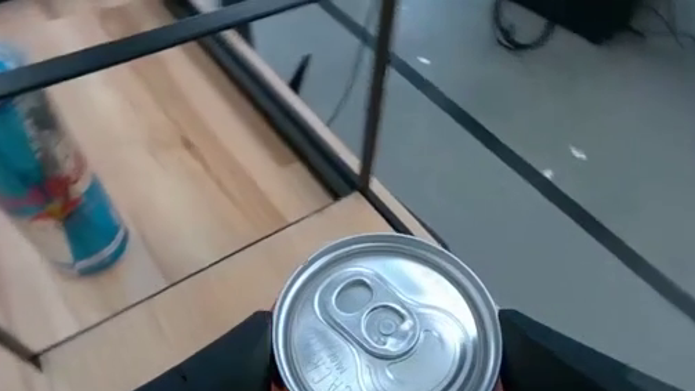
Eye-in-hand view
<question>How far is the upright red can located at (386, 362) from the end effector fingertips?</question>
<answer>About 0.010 m from the upright red can located at (386, 362).</answer>
